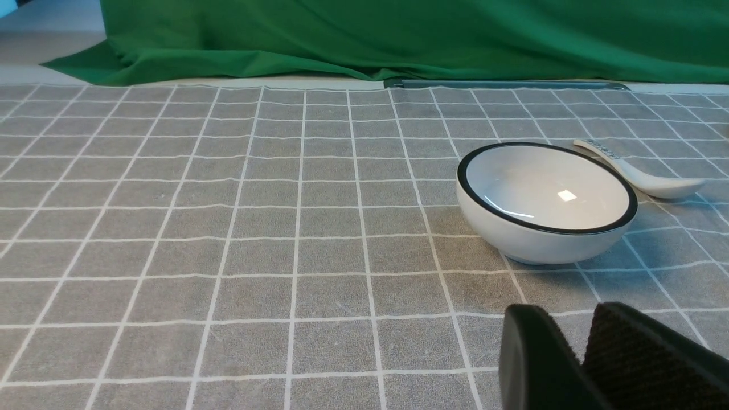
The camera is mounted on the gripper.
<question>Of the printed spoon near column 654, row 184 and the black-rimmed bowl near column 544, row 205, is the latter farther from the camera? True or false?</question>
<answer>False.</answer>
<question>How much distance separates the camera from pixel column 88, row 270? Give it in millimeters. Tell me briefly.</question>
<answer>335 millimetres or so.</answer>
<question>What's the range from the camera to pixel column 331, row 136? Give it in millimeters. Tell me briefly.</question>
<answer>500 millimetres or so.</answer>
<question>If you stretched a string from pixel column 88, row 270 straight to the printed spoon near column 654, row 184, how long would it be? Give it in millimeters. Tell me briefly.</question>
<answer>Around 429 millimetres.</answer>
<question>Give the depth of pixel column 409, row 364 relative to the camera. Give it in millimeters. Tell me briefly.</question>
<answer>About 281 millimetres from the camera.</answer>
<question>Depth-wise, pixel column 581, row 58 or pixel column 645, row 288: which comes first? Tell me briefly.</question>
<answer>pixel column 645, row 288</answer>
